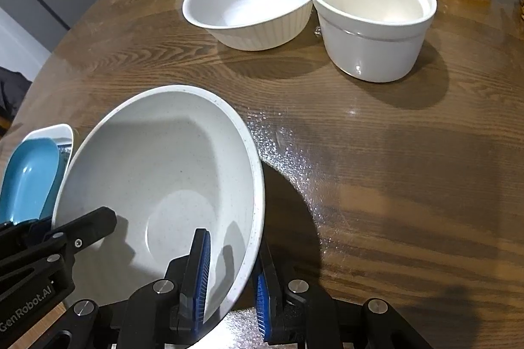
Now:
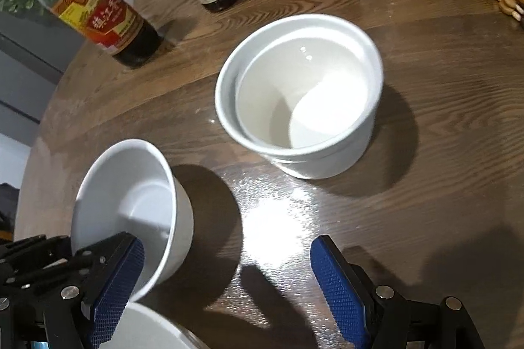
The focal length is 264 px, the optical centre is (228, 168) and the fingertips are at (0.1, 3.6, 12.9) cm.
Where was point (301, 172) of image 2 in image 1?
[351, 61]
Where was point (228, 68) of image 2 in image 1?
out of view
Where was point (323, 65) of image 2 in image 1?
[388, 7]
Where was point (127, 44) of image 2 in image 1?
out of view
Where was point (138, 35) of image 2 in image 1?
out of view
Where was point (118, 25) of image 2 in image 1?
out of view
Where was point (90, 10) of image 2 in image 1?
out of view
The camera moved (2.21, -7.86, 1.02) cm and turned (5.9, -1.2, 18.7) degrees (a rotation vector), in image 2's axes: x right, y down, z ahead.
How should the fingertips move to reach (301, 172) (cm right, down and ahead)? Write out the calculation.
Match in image 1: (351, 61)
Lens distortion: too large to triangulate
Estimated depth ≈ 14.5 cm
Right of the camera = (x − centre x) × depth / focal length = (301 − 228) × 14.5 / 264 = 4.0 cm
Down from the camera = (y − centre y) × depth / focal length = (172 − 168) × 14.5 / 264 = 0.2 cm
From the fingertips = (right, down, depth) − fingertips = (4.0, 0.2, 14.5) − (0.1, 3.6, 12.9) = (3.9, -3.4, 1.6) cm
Would closing now pinch that exact spot? no
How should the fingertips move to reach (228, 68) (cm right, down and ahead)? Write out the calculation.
Match in image 1: out of view, so can't triangulate
Estimated depth ≈ 13.9 cm
Right of the camera ≈ 0.0 cm
Down from the camera ≈ -5.5 cm
From the fingertips = (right, down, depth) − fingertips = (0.0, -5.5, 13.9) − (0.1, 3.6, 12.9) = (-0.1, -9.1, 1.0) cm
Would closing now pinch that exact spot? no
